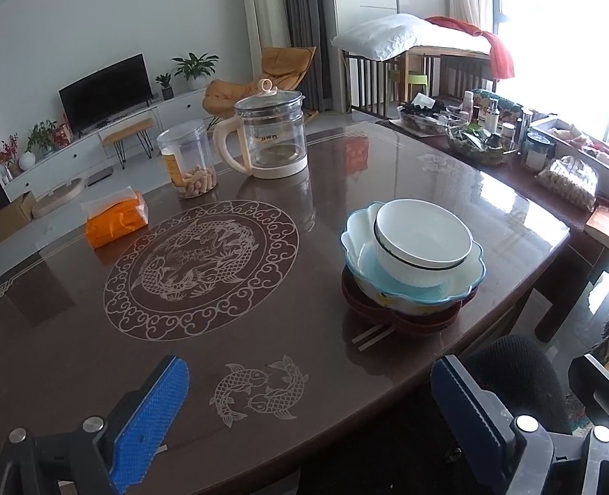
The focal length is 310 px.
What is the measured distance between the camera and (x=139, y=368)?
348 mm

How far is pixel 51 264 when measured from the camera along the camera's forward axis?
1.836 feet

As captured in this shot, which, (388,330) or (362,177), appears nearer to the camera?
(388,330)

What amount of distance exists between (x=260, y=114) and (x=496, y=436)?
646 mm

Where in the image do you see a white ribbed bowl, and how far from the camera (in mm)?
(424, 239), 353 mm

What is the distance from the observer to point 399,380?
0.31 meters

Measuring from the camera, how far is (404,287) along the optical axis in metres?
0.31

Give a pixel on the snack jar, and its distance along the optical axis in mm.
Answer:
(187, 162), 624 mm

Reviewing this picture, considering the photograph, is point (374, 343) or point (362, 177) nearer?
point (374, 343)

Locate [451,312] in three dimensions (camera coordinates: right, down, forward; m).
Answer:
(0.162, 0.070, 0.308)

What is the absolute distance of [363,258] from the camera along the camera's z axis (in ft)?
1.08

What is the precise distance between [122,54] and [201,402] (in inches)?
121.11

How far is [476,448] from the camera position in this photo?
0.218 ft

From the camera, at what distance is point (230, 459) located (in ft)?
0.84

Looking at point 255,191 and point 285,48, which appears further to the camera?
point 285,48

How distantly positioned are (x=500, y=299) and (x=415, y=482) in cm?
27.8

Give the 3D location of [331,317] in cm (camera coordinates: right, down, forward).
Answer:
(3.5, 9.0, 38.7)

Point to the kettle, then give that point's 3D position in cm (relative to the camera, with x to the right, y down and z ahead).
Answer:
(271,137), at (-7.2, -23.8, 64.0)

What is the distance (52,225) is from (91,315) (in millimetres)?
2183

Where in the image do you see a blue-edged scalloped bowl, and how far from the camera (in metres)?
[408, 292], 0.302 metres

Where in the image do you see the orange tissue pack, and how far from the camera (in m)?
(115, 220), 0.572 m

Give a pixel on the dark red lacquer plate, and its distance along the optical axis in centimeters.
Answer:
[397, 315], 31.6 centimeters

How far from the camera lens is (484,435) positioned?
0.210 ft
